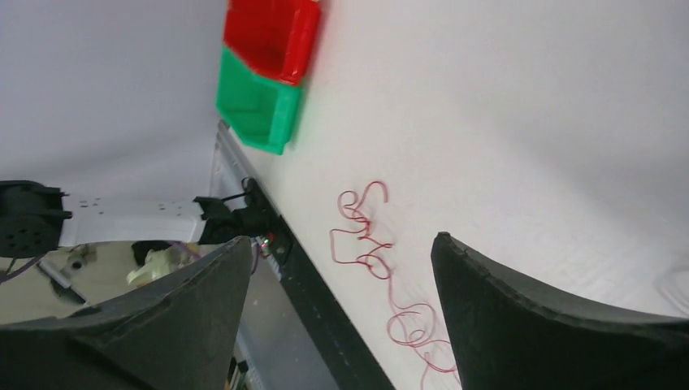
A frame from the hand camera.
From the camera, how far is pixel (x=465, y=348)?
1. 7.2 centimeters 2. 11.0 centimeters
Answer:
2
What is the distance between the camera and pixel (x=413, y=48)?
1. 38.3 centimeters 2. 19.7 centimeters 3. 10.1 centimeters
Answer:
1
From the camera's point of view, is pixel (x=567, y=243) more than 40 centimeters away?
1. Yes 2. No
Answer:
2
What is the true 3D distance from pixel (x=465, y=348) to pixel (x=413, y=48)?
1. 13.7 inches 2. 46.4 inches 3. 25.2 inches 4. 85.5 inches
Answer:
1
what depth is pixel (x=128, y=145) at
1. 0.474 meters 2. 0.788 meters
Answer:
2
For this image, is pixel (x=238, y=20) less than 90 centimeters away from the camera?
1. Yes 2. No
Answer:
1
